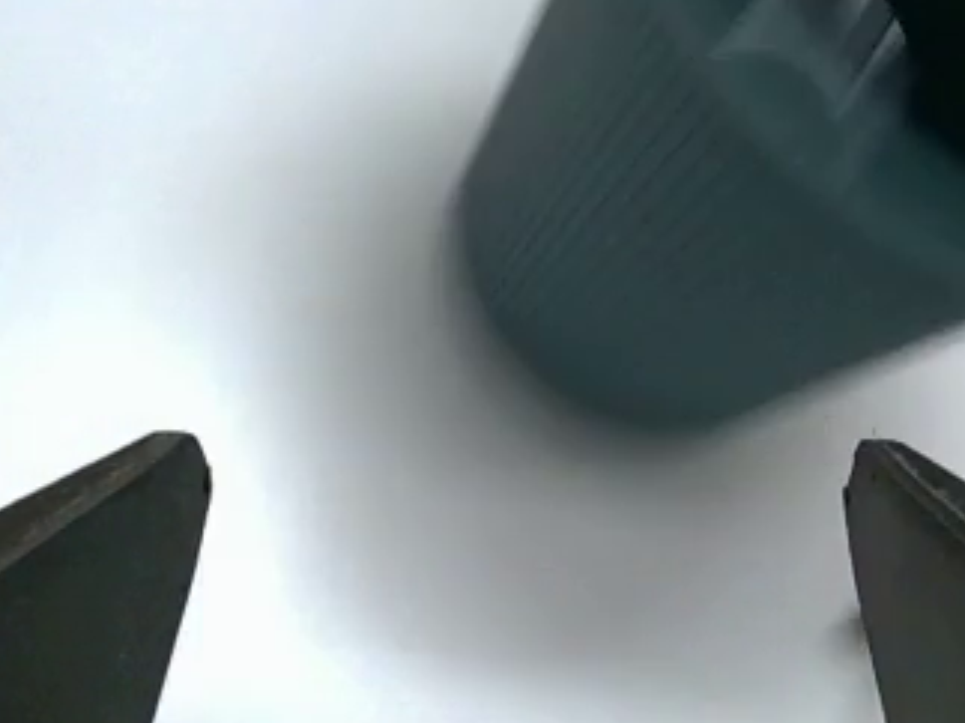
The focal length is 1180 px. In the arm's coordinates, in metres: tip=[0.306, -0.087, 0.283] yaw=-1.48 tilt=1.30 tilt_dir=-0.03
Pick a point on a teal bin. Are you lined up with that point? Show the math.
Teal bin: pixel (900, 52)
Where the gripper would land if lowered straight down: (211, 680)
Error right in the picture ≈ 0.229 m
Error up in the picture ≈ 0.245 m
Picture right, in the arm's axes = (cos(yaw), sin(yaw)) = (cos(-1.48), sin(-1.48)) = (0.091, -0.996)
Picture up, in the arm's axes = (-sin(yaw), cos(yaw)) = (0.996, 0.091)
Move = error right × picture right + error up × picture up = 0.229 × (0.091, -0.996) + 0.245 × (0.996, 0.091) = (0.265, -0.206) m
Target = tip + move = (0.306, -0.087) + (0.265, -0.206) = (0.571, -0.293) m
Distance to move = √(0.265² + (-0.206)²) = 0.336 m
Lined up (within 0.02 m)? 0.336 ≥ 0.02, so no
